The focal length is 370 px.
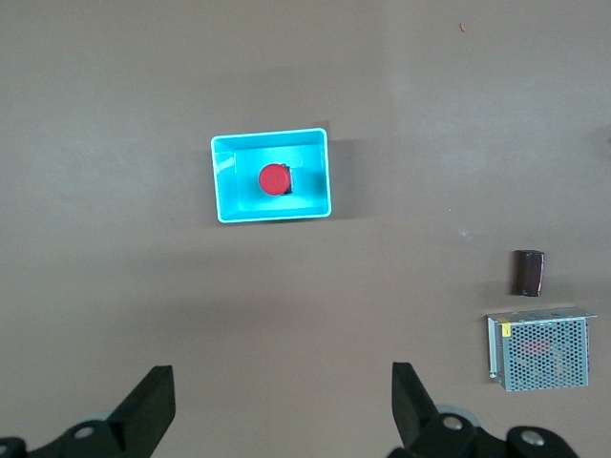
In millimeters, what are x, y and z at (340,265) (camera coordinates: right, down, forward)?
(46, 47, 538)

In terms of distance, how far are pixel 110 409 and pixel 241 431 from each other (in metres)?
0.214

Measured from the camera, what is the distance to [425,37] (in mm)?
492

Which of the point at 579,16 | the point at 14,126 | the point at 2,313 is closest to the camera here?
the point at 579,16

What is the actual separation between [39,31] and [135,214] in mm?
288

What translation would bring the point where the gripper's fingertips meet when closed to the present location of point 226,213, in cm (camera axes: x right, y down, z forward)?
(-9.8, -8.9, 32.7)

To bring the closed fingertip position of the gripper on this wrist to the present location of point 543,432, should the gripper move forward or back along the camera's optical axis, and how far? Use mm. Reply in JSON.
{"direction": "back", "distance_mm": 69}

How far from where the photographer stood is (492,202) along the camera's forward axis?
0.513 meters

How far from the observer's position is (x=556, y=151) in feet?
1.639

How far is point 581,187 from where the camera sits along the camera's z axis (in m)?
0.503

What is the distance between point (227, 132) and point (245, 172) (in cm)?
6.2

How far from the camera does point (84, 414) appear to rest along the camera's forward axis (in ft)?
1.945

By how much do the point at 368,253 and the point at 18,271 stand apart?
0.540m

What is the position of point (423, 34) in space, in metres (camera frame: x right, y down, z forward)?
(0.154, -0.266, 0.492)

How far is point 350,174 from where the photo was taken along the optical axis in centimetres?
52.1

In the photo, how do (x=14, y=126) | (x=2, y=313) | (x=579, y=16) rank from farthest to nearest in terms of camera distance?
1. (x=2, y=313)
2. (x=14, y=126)
3. (x=579, y=16)

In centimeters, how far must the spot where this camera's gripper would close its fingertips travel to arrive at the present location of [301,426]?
47.4

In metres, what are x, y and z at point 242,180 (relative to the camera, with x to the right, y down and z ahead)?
(-0.094, -0.075, 0.530)

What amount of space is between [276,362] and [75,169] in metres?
0.416

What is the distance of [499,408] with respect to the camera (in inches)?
21.62

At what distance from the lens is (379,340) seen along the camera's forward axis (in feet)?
1.796

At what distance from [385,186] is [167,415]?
17.01 inches

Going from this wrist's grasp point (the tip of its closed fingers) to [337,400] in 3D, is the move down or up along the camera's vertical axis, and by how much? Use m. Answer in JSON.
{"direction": "down", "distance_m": 0.194}

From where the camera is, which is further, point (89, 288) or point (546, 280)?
point (89, 288)

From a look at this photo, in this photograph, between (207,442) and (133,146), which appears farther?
(207,442)

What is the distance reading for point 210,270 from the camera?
0.551 metres

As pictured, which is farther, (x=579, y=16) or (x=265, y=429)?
(x=265, y=429)
